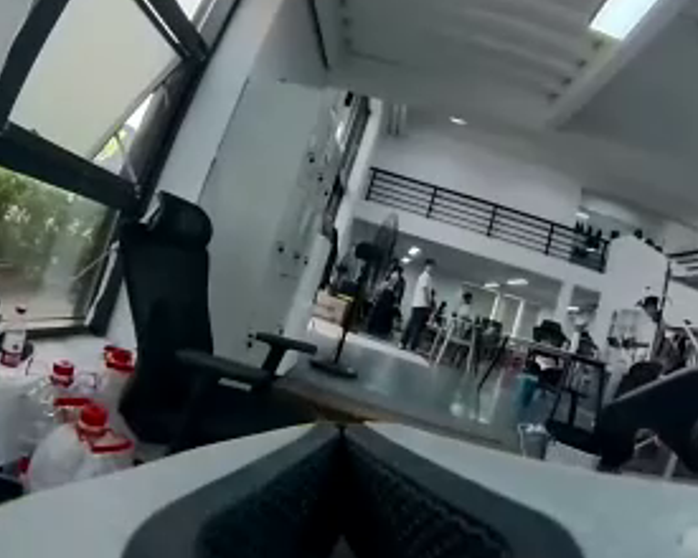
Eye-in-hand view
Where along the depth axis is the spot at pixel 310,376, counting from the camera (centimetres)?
305.3
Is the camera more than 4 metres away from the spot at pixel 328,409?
No
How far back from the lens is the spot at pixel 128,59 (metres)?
1.369
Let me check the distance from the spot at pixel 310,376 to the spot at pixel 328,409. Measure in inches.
19.1
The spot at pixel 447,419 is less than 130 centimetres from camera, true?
No
